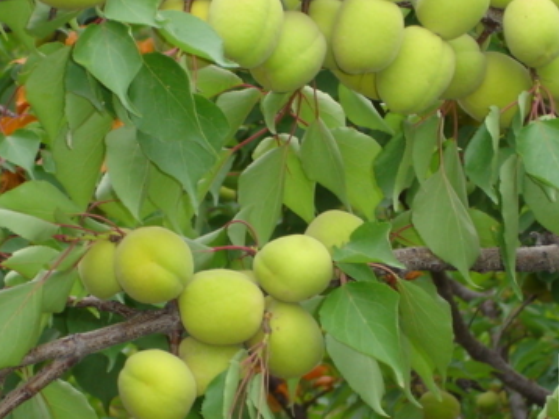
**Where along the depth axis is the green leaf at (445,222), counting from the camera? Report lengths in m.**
0.757 m.

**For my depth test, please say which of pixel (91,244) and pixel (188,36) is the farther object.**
Pixel (91,244).

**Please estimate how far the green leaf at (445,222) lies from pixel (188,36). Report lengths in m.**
0.194 m.

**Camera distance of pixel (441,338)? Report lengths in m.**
0.765 m.

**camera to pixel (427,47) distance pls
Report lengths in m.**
0.700 m.

